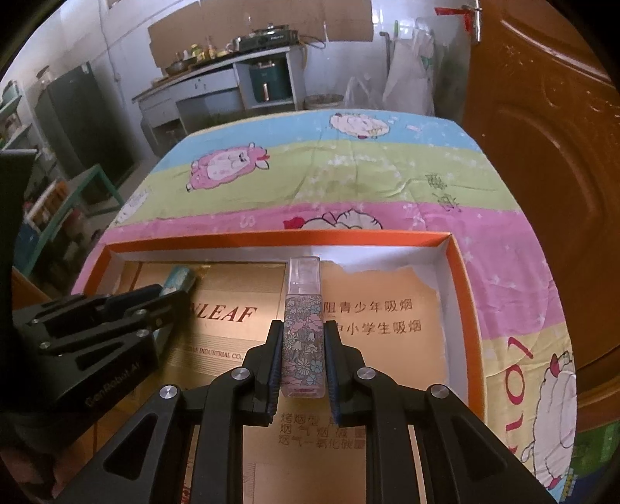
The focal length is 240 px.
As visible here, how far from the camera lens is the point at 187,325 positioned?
0.15 meters

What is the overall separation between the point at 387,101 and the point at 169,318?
4.490 ft

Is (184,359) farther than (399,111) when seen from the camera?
No

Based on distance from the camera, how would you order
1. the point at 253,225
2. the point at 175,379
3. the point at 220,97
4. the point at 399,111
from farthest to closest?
the point at 220,97, the point at 399,111, the point at 253,225, the point at 175,379

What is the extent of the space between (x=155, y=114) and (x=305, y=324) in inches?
76.17

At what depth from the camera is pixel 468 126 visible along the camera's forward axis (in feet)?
1.88

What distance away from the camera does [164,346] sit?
0.14 m

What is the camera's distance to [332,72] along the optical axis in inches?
50.69

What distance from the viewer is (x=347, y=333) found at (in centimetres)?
13.4

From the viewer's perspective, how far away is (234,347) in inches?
5.48

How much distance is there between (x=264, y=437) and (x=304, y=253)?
4.63 inches

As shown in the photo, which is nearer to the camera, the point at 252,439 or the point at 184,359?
the point at 252,439

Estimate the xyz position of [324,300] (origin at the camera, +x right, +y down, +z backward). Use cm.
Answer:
(1.2, 2.2, -14.9)

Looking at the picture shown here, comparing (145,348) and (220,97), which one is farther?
(220,97)

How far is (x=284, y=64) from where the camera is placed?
41.87 inches

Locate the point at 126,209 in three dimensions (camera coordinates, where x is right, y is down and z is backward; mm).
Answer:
(-260, -81, -270)

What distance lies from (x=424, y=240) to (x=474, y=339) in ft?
0.23

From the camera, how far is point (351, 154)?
25.4 centimetres

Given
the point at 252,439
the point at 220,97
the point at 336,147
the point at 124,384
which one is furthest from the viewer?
the point at 220,97

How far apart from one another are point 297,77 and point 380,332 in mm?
1549

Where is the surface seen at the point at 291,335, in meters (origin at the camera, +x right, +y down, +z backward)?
(-0.007, 0.033, -0.110)

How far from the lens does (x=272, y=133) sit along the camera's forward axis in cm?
31.8

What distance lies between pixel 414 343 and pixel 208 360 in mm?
126
